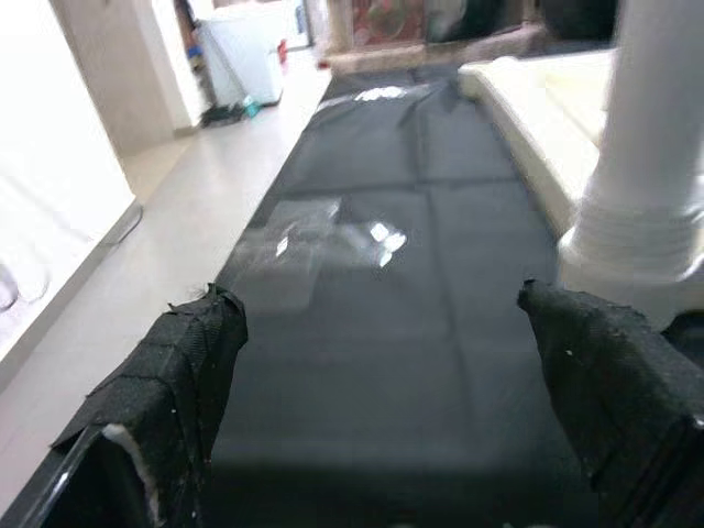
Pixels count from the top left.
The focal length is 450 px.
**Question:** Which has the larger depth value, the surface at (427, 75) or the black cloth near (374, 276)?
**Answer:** the surface at (427, 75)

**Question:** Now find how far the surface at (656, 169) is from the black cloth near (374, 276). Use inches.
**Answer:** approx. 7.2 inches

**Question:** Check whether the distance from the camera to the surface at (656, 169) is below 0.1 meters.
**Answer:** no

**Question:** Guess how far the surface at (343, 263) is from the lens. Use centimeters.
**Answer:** approx. 34.2 centimeters

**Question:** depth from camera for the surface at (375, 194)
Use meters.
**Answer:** approx. 0.439 meters

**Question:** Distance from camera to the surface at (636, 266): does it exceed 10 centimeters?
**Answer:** yes

